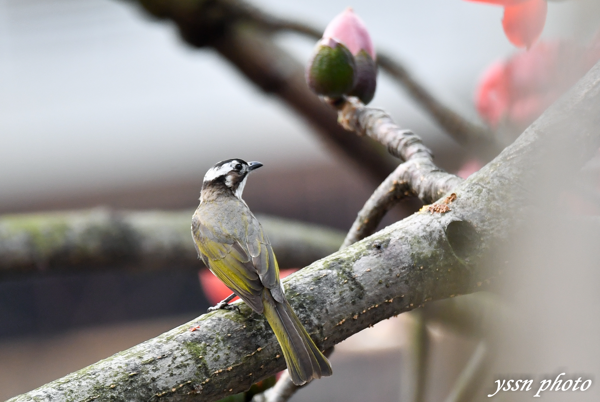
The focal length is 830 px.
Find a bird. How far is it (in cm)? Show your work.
Location: (251, 264)
Edges: (206, 174), (308, 380)
Apparent size = sqrt((308 - 206)^2 + (380 - 174)^2) = 230 px
Physical size ≈ 17.7 cm
Depth = focal length * physical size / apparent size = 830 * 17.7 / 230 = 63.9 cm
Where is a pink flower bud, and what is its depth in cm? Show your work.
Location: (335, 62)
Edges: (341, 95), (348, 8)
Apparent size = sqrt((348 - 341)^2 + (95 - 8)^2) = 87 px
Physical size ≈ 6.7 cm
Depth = focal length * physical size / apparent size = 830 * 6.7 / 87 = 63.9 cm
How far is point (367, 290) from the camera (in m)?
0.49
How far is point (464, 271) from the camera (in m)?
0.51
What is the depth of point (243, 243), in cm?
65.2
